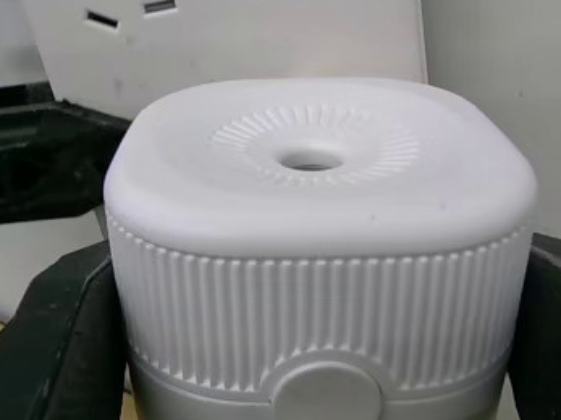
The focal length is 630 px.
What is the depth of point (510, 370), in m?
0.091
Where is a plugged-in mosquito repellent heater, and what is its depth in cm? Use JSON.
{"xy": [322, 236], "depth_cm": 6.7}
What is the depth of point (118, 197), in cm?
7.5
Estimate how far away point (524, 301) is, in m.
0.086
